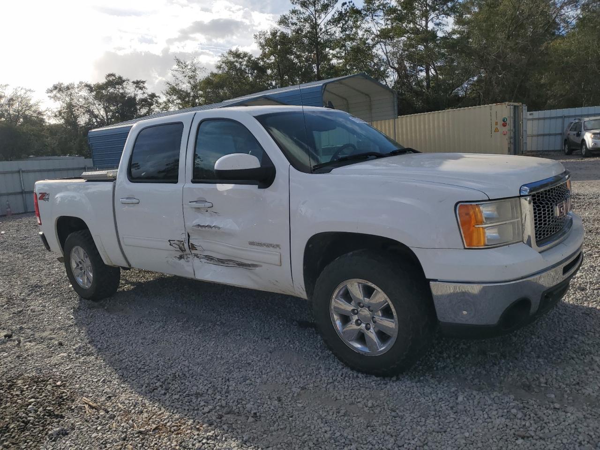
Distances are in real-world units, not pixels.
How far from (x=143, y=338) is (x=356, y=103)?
19365 mm

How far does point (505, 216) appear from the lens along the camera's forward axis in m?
2.74

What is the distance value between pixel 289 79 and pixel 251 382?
37.8 metres

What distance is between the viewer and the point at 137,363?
3707 millimetres

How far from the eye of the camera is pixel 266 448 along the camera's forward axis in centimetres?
258

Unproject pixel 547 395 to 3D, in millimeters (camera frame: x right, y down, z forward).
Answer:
(1455, 1003, 2842)

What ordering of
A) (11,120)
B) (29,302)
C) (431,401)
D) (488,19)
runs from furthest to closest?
(11,120), (488,19), (29,302), (431,401)

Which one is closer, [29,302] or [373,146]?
[373,146]

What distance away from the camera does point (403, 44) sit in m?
34.6

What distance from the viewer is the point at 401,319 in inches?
115

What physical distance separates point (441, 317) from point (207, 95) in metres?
44.1

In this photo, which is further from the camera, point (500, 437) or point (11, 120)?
point (11, 120)

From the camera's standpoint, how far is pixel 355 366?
3227 millimetres

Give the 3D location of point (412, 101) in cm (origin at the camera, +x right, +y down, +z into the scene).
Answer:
(825, -901, 3534)

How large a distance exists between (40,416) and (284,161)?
2305mm

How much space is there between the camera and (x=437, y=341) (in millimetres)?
3680

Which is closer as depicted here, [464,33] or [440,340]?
[440,340]

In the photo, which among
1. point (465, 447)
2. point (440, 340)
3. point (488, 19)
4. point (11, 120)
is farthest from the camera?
point (11, 120)

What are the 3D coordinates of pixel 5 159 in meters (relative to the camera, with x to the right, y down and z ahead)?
(-24.54, -5.46, 40.28)

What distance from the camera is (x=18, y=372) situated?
12.3 feet

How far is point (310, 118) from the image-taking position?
13.3 ft

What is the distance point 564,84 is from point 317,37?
17549 mm

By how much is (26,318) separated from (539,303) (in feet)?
15.9
